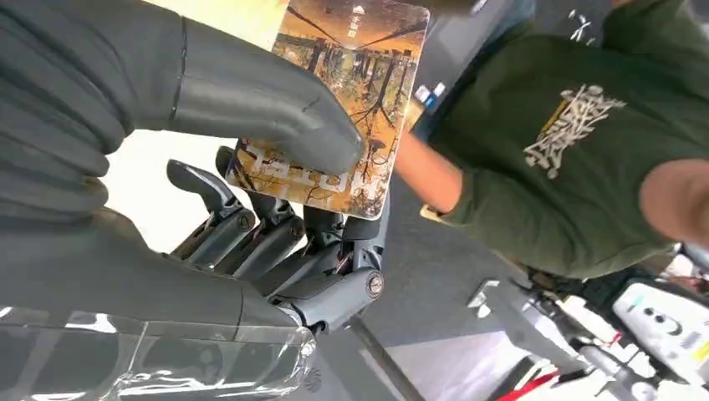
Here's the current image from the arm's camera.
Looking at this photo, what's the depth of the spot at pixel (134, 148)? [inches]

14 in.

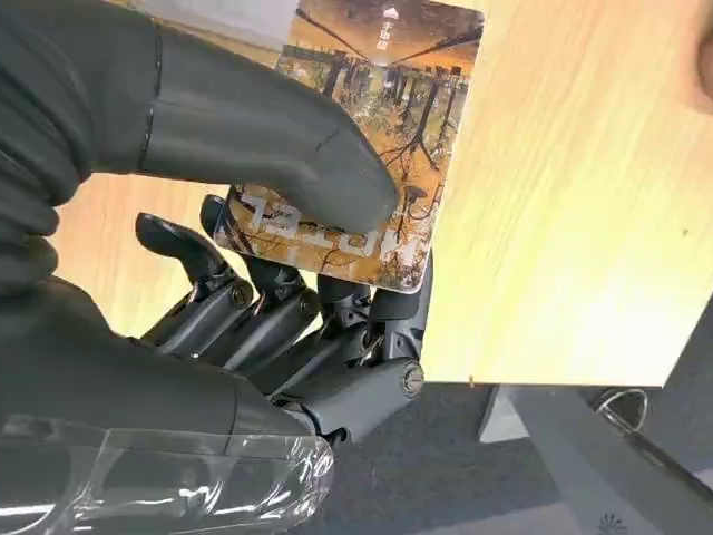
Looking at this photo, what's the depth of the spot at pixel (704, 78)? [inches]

13 in.

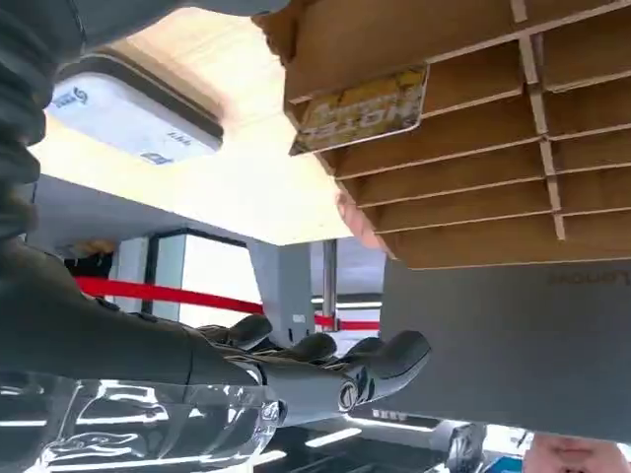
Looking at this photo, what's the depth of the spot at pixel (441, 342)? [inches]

14 in.

